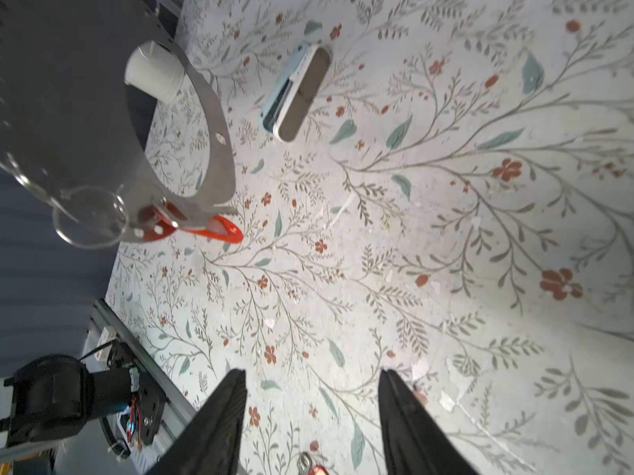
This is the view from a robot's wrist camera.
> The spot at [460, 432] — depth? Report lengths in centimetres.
About 18.1 cm
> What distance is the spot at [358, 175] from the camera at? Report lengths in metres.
About 0.259 m
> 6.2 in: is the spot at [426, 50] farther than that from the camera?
Yes
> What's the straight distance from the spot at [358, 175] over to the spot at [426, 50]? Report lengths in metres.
About 0.119 m
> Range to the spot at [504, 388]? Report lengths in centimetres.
About 17.2 cm
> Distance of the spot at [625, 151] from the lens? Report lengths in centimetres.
About 15.6 cm
